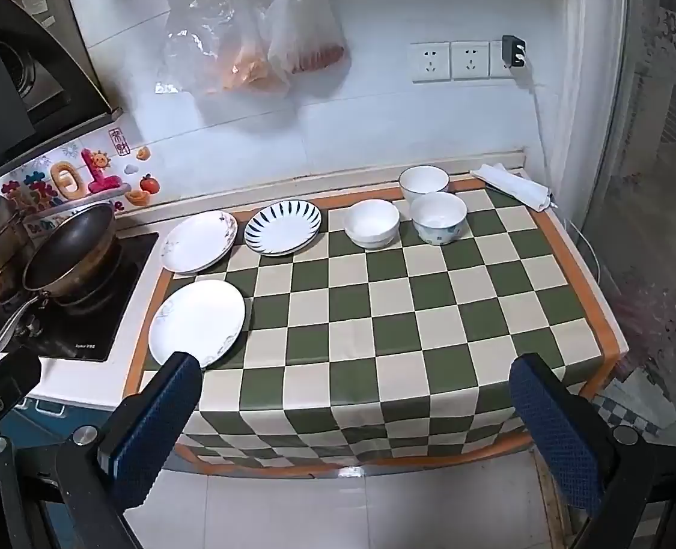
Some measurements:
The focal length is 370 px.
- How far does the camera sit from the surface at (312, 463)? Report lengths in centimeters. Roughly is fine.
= 74
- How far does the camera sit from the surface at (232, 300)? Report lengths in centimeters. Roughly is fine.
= 70
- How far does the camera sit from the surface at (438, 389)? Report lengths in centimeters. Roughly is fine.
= 52
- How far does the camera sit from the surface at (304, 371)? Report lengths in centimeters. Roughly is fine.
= 58
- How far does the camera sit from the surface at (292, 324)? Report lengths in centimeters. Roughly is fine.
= 65
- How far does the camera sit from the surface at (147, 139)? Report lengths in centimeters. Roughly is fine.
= 79
